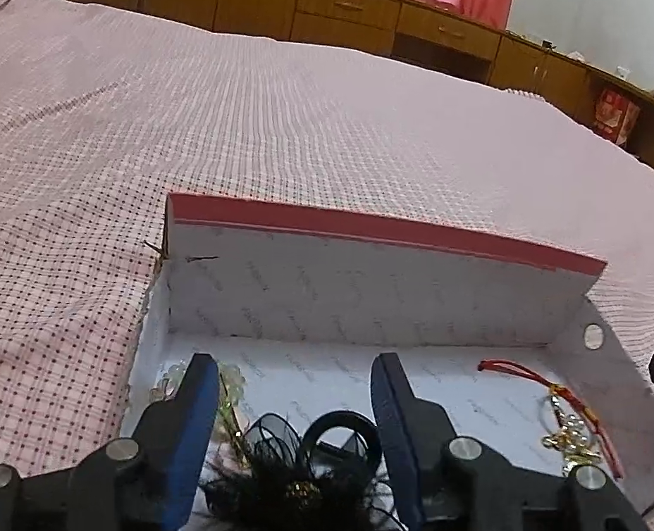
the low wooden cabinet near (332, 1) depth from viewpoint	181.0 cm
the black feathered hair accessory near (304, 508) depth from viewpoint	12.7 cm
the open box near (368, 291) depth from viewpoint	23.8 cm
the point at (521, 264) depth from viewpoint	24.1 cm
the bed near (157, 129) depth from viewpoint	42.8 cm
the point at (32, 111) depth from viewpoint	41.9 cm
